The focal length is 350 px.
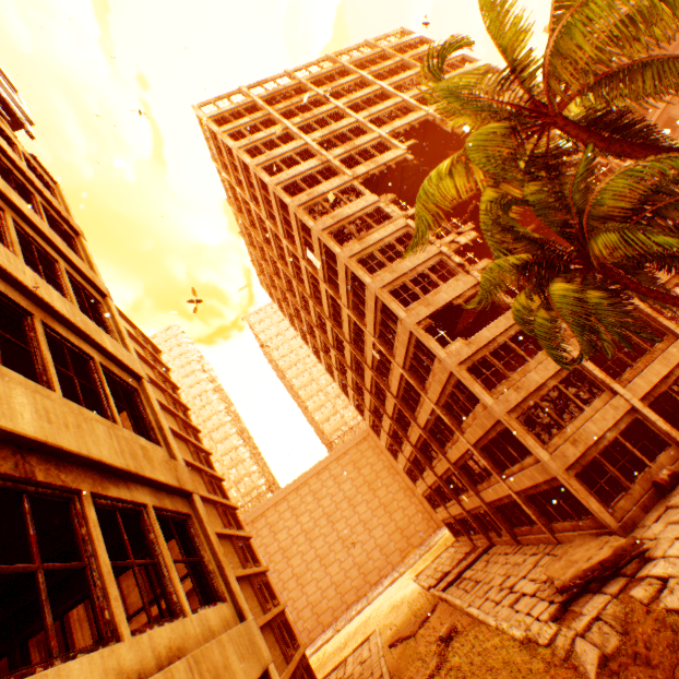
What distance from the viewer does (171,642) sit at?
3.81 metres

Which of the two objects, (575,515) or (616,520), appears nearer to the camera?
(616,520)

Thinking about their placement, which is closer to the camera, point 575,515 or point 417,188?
point 575,515

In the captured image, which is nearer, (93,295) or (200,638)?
(200,638)

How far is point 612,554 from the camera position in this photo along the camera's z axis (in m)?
11.5

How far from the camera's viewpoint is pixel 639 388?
15.9 meters

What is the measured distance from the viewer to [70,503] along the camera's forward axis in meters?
3.76

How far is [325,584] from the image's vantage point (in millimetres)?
49910

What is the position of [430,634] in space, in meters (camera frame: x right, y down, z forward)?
(5.11, 16.52, 19.68)

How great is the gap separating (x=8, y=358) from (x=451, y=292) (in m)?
18.0

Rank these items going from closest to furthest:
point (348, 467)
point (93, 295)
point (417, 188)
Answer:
point (93, 295) → point (417, 188) → point (348, 467)

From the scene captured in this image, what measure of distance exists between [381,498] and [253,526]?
66.5ft

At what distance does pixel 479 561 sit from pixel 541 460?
46.6ft

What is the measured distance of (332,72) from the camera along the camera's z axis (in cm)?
3378

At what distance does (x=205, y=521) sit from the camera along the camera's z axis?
6490 millimetres

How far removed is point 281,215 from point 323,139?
729cm

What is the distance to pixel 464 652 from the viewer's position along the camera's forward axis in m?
12.9

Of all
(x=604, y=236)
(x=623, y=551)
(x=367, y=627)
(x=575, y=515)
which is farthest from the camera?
(x=367, y=627)

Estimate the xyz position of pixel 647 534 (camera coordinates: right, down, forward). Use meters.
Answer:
(10.54, 6.65, 11.98)

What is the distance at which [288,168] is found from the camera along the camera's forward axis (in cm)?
2854

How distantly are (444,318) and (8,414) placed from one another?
20542mm

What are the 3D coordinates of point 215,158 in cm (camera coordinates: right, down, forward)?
(-1256, -1838, 3534)

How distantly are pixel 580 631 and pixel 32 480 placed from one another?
14327 millimetres
